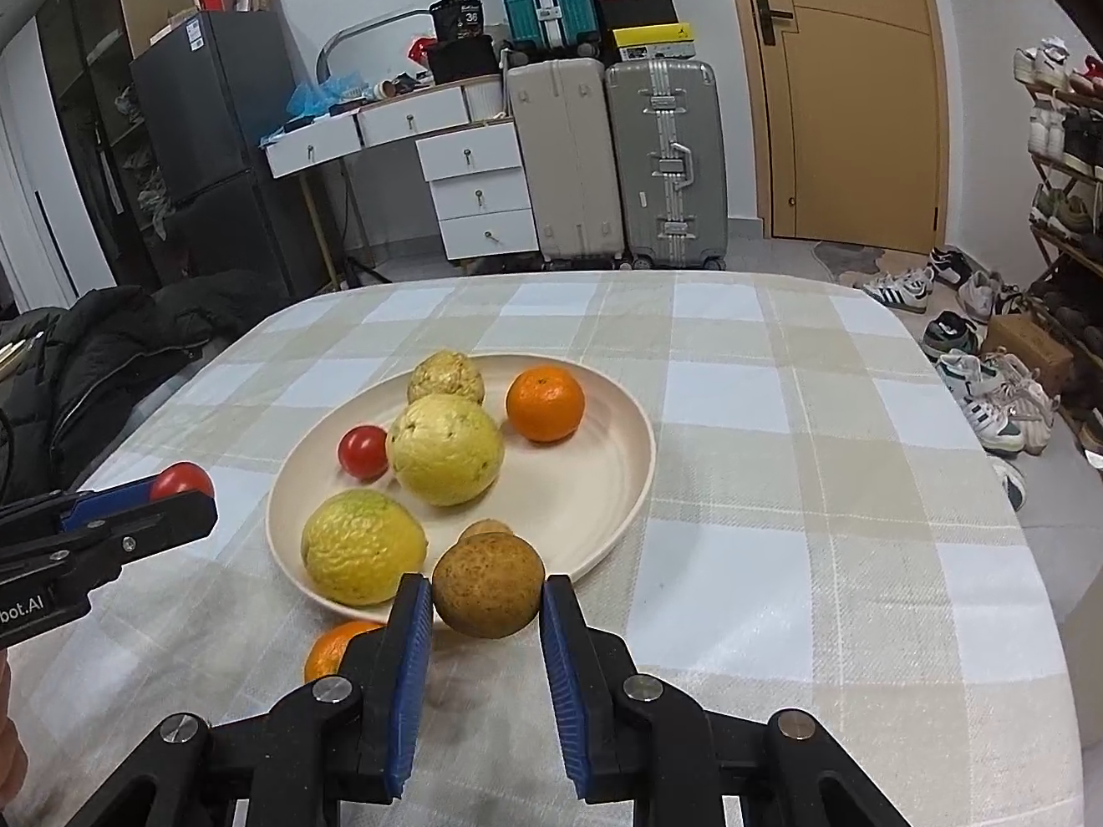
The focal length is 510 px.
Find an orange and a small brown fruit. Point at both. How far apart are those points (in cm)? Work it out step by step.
Orange: pixel (545, 400), depth ≈ 28.4 cm
Small brown fruit: pixel (490, 577), depth ≈ 12.8 cm
Offset in the image plane ≈ 7.3 cm
Depth offset = 28.4 - 12.8 = 15.6 cm
Total distance = sqrt(offset in the image plane^2 + depth offset^2) = sqrt(7.3^2 + 15.6^2) = 17.2 cm
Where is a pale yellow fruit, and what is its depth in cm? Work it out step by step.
Location: (359, 540)
Edge pixels: (317, 590), (402, 507)
Size in the image = sqrt((402 - 317)^2 + (590 - 507)^2) = 119 px
Physical size ≈ 5.2 cm
Depth = focal length * physical size / size in the image = 510 * 5.2 / 119 = 22.3 cm
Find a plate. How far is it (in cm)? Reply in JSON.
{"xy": [568, 498], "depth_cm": 26.2}
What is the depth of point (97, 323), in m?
0.695
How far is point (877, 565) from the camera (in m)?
0.184
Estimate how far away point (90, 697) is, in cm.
20.6
